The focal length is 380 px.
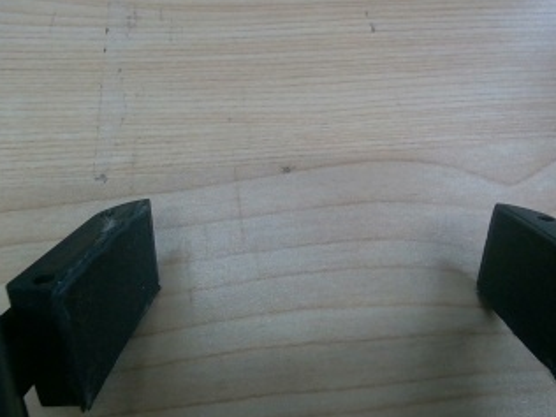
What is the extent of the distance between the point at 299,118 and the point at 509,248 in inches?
2.82

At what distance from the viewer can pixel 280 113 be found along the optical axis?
125 millimetres

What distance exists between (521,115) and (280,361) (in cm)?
10.9

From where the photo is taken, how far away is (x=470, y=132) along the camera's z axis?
120mm

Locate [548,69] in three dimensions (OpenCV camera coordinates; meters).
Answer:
(0.095, -0.049, 0.132)

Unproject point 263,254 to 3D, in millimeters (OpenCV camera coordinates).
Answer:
(-4, 12, 104)

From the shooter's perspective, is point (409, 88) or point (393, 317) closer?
point (393, 317)

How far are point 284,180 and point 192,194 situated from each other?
0.027 meters

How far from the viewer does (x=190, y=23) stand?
144 mm

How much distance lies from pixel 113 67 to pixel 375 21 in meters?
0.097

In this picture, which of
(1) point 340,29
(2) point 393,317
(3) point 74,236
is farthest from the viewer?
(1) point 340,29

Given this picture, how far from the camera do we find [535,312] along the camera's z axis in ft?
0.234

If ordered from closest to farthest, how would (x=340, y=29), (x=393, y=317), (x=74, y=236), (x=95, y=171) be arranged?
(x=74, y=236) < (x=393, y=317) < (x=95, y=171) < (x=340, y=29)

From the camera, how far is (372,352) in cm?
9.3

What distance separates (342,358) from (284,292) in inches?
0.84

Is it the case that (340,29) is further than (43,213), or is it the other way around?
(340,29)

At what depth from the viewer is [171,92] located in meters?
0.129

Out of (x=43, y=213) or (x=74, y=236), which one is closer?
(x=74, y=236)

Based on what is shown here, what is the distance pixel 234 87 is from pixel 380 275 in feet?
0.256

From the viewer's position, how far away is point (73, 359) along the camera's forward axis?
64 mm

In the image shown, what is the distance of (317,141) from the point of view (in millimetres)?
120

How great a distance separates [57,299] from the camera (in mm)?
61

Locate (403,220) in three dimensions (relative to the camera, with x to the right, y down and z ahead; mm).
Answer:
(36, 4, 108)
